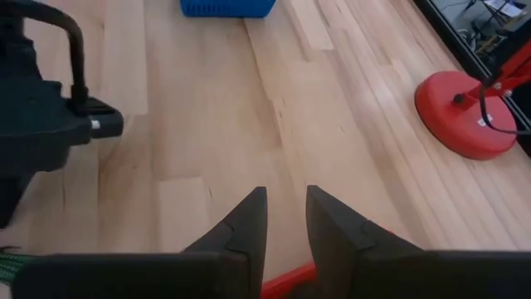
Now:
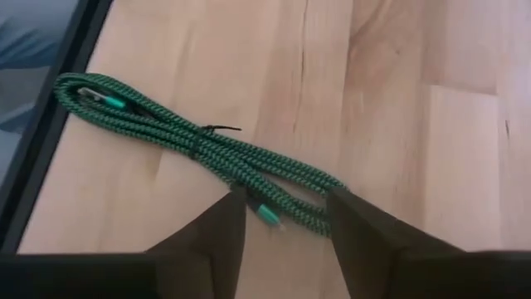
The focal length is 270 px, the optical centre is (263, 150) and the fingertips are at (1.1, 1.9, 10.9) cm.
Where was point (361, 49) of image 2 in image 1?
[108, 172]
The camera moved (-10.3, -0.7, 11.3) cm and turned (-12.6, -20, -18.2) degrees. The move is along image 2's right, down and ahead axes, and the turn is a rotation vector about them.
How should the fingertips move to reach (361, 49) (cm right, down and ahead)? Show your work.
Match in image 1: (108, 172)
Lens distortion: small
Corrected for the turn = (108, 172) rotated by (12.6, 20, 18.2) degrees = (223, 83)
Disparity in x = 223 - 361 = -138 px
Pixels from centre = 223 - 263 = -40 px
Depth = (focal length · move right - pixels from centre · move ahead) / disparity = (270 · (-10.3) - (-40) · 11.3) / (-138) = (-2781 - (-452)) / (-138) = -2329 / (-138) = 16.9 cm
Right of the camera = (x - centre x) · depth / focal length = (361 - 263) · 16.9 / 270 = 6.1 cm
Down from the camera = (y - centre y) · depth / focal length = (49 - 150) · 16.9 / 270 = -6.3 cm
From the fingertips = (right, down, depth) - fingertips = (6.1, -6.3, 16.9) - (1.1, 1.9, 10.9) = (5.0, -8.2, 6.0) cm
Between the fingers? no
